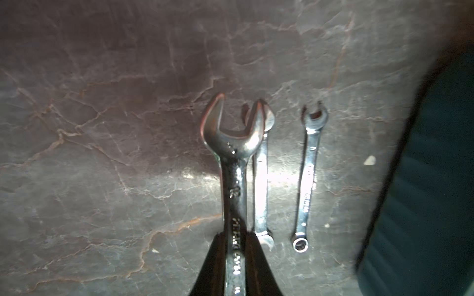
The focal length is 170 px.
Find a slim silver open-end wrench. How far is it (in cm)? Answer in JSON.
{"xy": [313, 122], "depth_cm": 11.7}
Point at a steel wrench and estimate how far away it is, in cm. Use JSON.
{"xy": [260, 156], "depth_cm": 12.4}
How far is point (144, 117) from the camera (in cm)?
11.0
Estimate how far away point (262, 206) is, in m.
0.138
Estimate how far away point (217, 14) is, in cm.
9.5
